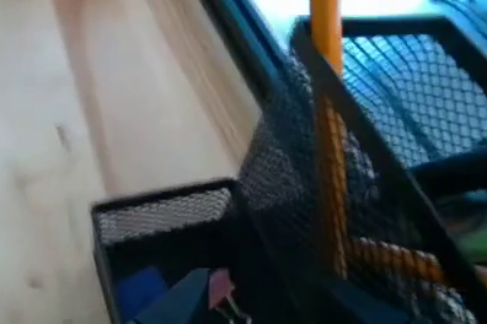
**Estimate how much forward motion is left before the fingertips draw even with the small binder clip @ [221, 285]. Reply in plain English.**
Estimated 0.043 meters.

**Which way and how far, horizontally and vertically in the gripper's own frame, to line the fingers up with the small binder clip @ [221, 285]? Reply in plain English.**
Shift 0.013 meters left and 0.025 meters down.

